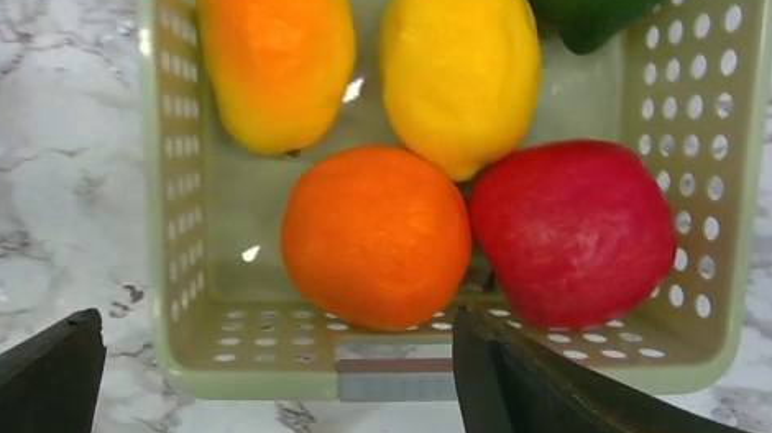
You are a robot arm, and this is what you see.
> From the camera's view, does putting your hand on the left side of the orange @ column 375, row 223 and pushing move the orange @ column 375, row 223 toward the red fruit @ column 572, row 218?
yes
> Which horizontal direction in the camera image points from the red fruit @ column 572, row 218 toward the orange @ column 375, row 223: right or left?
left
